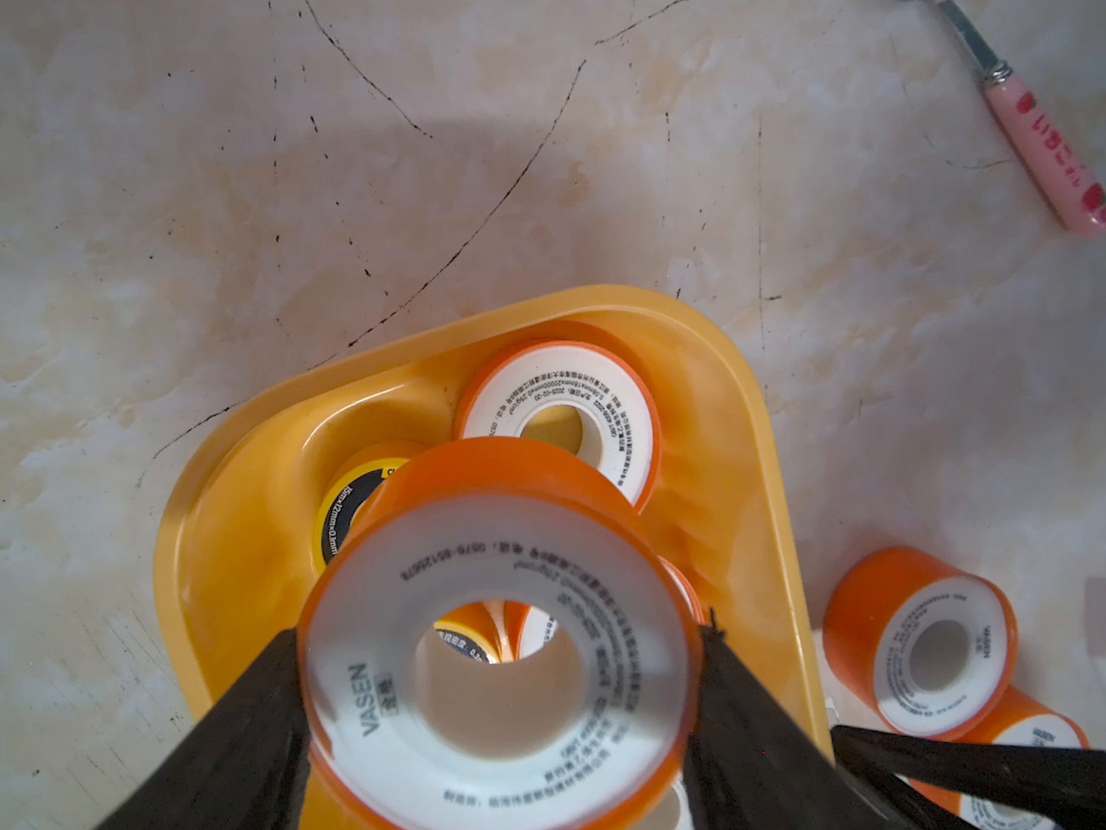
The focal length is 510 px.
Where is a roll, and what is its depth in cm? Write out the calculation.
Pixel: (919, 638)
Endpoints: (827, 605), (1007, 684)
Span in pixels = sqrt((1007 - 827)^2 + (684 - 605)^2) = 197 px
Real span: about 8.2 cm
Distance from the camera = focal length * real span / span in pixels = 510 * 8.2 / 197 = 21.2 cm
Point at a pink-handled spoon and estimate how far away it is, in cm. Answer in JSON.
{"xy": [1025, 132], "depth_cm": 20.3}
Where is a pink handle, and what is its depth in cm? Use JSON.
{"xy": [1066, 179], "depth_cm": 20.5}
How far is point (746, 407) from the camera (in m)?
0.14
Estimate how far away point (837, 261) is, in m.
0.20
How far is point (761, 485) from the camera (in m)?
0.14
